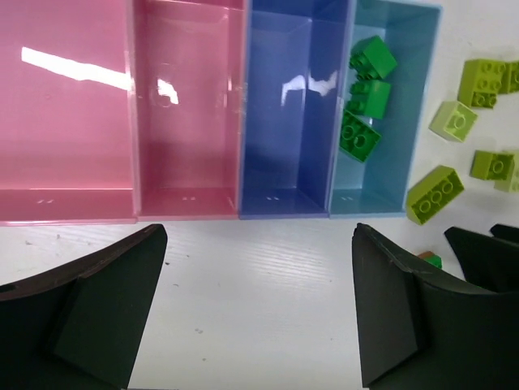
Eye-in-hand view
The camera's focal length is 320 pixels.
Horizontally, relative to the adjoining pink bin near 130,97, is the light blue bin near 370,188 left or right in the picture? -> right
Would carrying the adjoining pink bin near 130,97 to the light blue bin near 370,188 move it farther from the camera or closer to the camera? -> farther
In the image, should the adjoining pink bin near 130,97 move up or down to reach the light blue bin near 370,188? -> down
